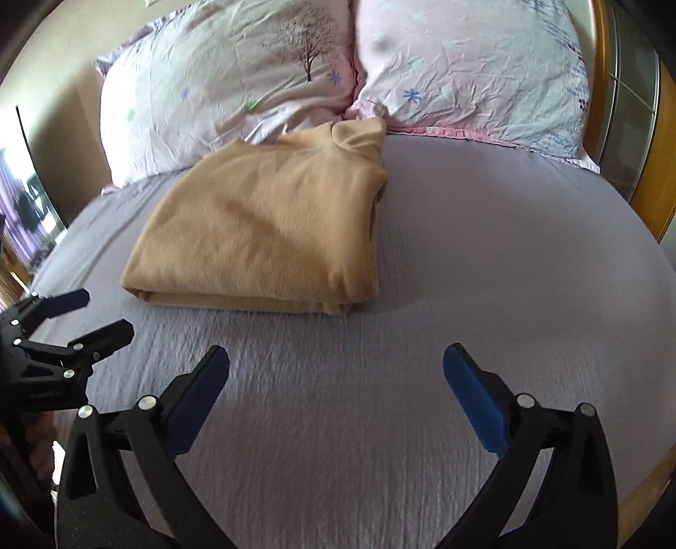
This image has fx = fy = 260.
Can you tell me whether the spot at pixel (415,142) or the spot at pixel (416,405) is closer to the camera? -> The spot at pixel (416,405).
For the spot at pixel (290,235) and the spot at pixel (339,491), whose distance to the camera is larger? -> The spot at pixel (290,235).
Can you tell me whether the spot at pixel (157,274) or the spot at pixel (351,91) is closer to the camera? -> The spot at pixel (157,274).
